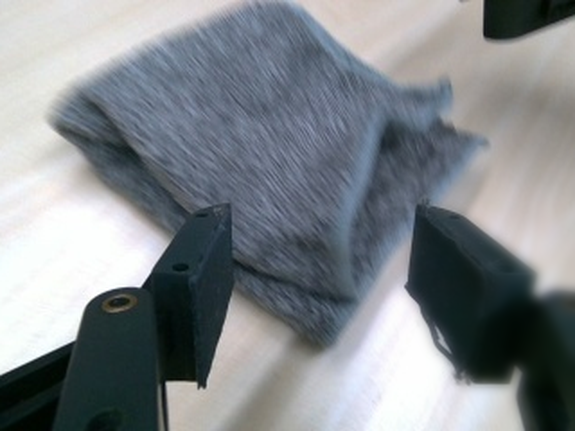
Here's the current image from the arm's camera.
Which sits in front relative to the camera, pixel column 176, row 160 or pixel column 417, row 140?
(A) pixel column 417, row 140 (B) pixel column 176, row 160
B
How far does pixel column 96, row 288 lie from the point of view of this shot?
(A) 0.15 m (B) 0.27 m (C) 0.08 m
A
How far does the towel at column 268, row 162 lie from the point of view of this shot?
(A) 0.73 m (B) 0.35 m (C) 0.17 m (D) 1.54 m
C
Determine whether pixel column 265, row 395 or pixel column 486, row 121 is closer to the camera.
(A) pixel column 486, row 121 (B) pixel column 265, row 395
B
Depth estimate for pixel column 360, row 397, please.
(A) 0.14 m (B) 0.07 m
A
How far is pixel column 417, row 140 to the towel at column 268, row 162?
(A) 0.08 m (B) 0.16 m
A
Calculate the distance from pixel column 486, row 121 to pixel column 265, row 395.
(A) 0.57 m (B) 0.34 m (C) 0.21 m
C
